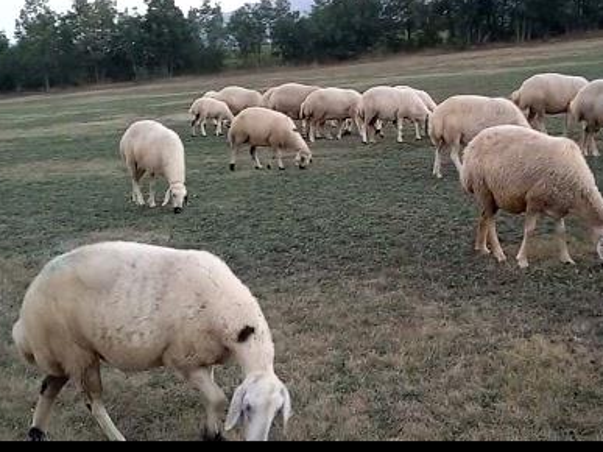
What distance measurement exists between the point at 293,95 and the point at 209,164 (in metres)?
6.14

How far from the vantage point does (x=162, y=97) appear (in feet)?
131

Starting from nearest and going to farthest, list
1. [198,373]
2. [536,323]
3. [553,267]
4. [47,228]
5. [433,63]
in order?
[198,373] < [536,323] < [553,267] < [47,228] < [433,63]

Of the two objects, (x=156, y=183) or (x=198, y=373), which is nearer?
(x=198, y=373)

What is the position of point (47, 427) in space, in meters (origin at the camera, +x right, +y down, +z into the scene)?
(-2.00, 1.60, 5.31)

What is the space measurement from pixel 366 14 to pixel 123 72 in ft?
67.0

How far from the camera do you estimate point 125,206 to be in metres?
13.0

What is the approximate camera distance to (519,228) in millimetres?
9519

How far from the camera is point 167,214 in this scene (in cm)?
1210

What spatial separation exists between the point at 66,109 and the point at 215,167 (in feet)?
75.5

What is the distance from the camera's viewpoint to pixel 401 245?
917 cm

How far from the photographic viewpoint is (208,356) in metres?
4.52

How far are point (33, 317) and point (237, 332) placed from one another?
1.50m

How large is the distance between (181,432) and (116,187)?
1056 centimetres

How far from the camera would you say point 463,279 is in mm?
7709

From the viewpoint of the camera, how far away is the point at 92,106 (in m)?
37.1

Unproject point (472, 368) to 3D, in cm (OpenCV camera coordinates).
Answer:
(155, 129, 562)

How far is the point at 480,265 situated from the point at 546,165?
1535mm

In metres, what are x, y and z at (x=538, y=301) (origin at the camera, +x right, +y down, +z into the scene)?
(2.65, 0.85, 6.85)

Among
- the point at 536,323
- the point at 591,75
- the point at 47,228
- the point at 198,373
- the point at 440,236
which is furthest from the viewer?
the point at 591,75

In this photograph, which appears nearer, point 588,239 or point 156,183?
point 588,239

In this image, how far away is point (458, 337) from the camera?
245 inches

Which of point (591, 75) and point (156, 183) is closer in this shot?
point (156, 183)
